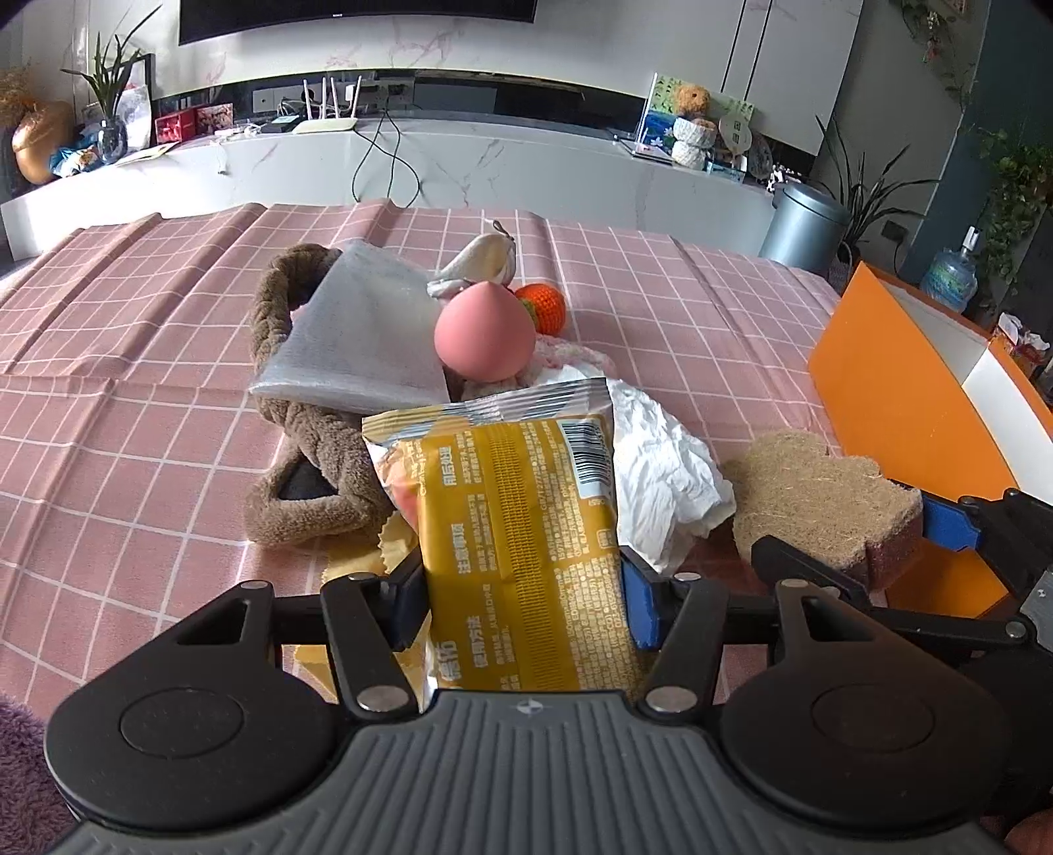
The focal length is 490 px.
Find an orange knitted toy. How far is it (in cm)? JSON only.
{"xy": [550, 310], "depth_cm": 33.0}
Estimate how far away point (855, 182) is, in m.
1.505
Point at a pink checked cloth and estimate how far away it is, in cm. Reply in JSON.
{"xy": [133, 437], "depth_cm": 23.5}
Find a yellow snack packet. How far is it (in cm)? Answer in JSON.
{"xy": [510, 503], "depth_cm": 13.6}
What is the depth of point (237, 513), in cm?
21.9
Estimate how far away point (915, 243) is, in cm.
170.9
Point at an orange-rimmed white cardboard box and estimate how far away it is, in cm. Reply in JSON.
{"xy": [919, 393], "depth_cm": 24.0}
